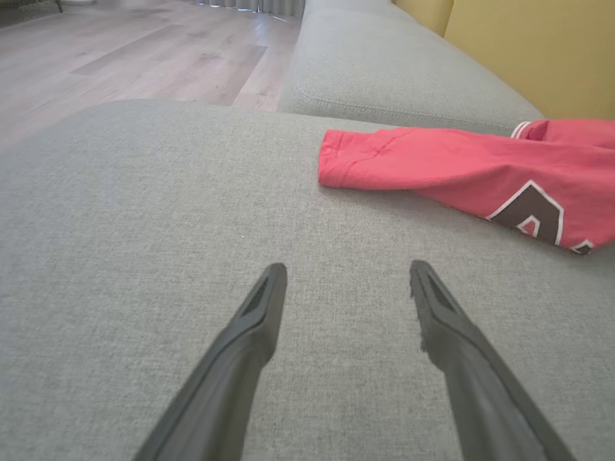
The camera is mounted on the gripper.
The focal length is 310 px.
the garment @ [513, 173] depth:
21 centimetres.
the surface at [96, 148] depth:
29 centimetres.
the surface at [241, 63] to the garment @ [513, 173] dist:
188 centimetres.
